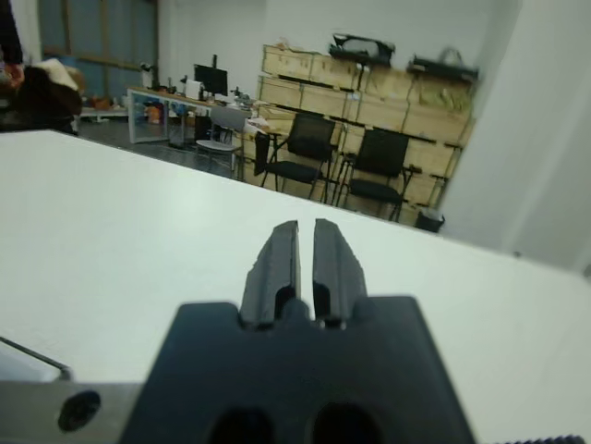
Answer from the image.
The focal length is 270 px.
Which of the spot at (492, 26) or the spot at (63, 332) is the shorter distance from the camera? The spot at (63, 332).
From where this photo was taken, how far away is the spot at (119, 243), in centimetres? Approximately 34 cm.
Which sits in front relative to the camera, the spot at (529, 36) or the spot at (343, 65)? The spot at (529, 36).
